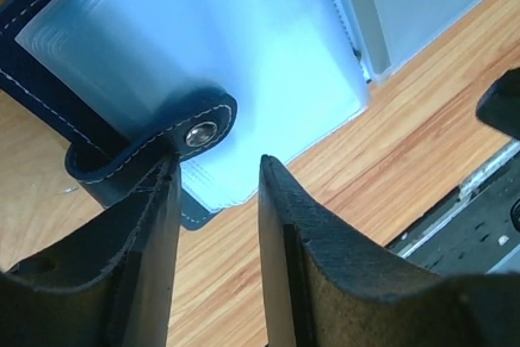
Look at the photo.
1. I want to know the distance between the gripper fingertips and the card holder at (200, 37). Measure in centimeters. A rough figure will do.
4cm
